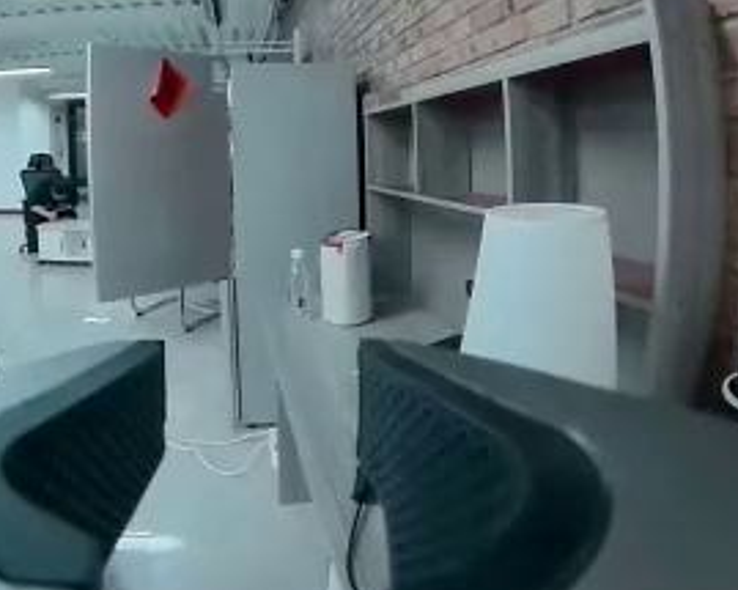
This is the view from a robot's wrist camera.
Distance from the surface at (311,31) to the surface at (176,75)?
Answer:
Measured in 3D, the distance from the surface at (176,75) to the surface at (311,31) is 1.578 meters.
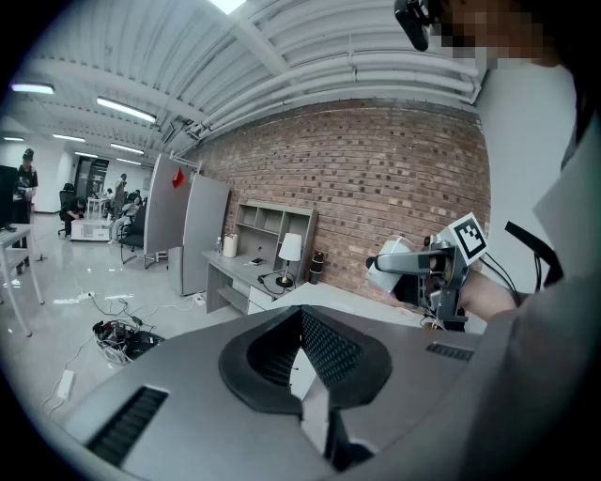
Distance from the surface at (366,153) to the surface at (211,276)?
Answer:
Measured in 3D, the distance from the surface at (211,276) to the surface at (366,153) is 1.880 meters.
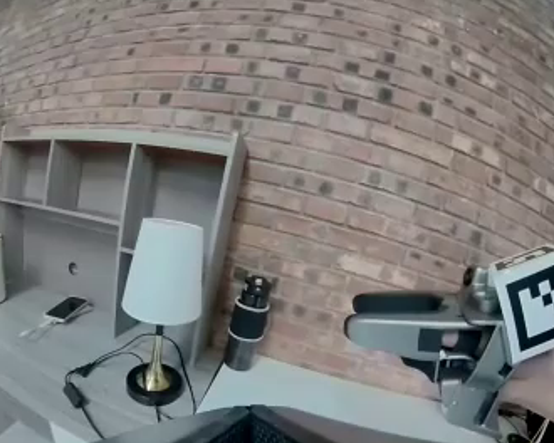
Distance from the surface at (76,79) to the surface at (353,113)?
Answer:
Measured in 3D, the distance from the surface at (353,113) to the surface at (76,79) is 0.984 meters.
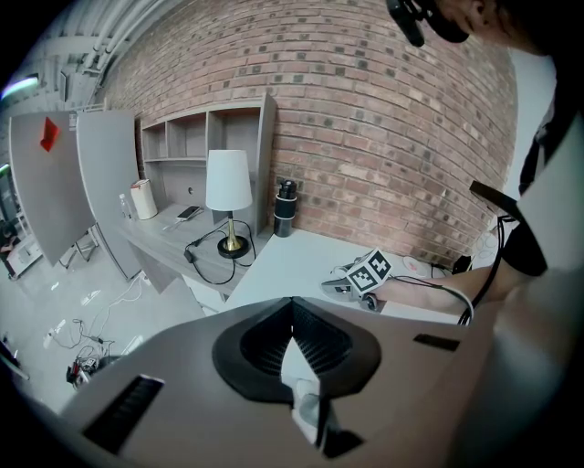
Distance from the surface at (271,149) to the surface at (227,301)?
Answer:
Measured in 3D, the distance from the surface at (227,301) to the surface at (271,149) is 0.620 meters.
